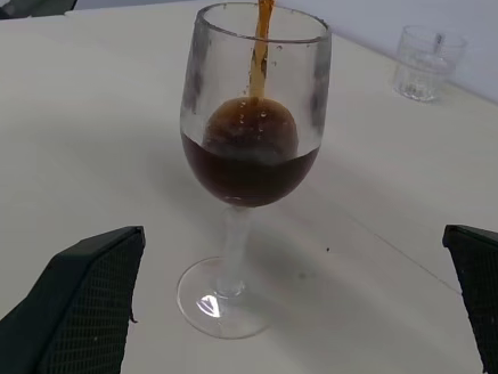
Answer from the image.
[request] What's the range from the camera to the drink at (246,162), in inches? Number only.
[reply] 7.8
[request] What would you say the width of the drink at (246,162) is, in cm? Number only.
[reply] 5.3
